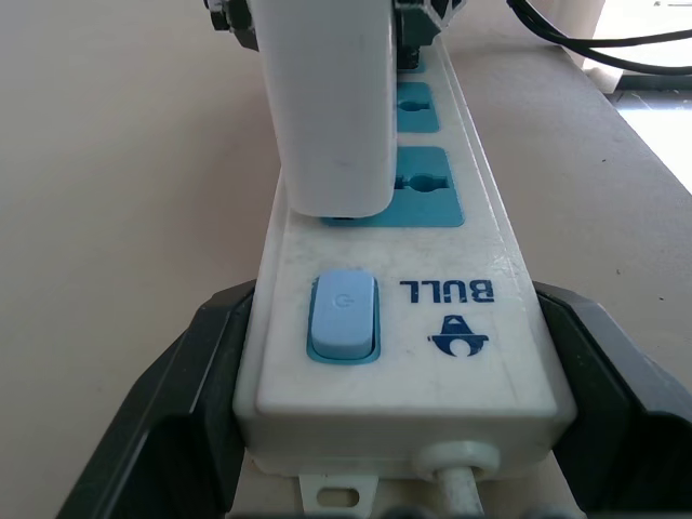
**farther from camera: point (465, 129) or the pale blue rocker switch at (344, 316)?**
I'd go with point (465, 129).

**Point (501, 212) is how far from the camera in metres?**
Roughly 0.100 meters from the viewpoint.

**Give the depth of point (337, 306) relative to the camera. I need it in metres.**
About 0.077 meters.

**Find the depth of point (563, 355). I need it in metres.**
The camera is 0.074 meters from point (563, 355).

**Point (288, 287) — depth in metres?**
That's 0.085 meters.

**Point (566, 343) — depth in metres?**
Its depth is about 0.074 meters.

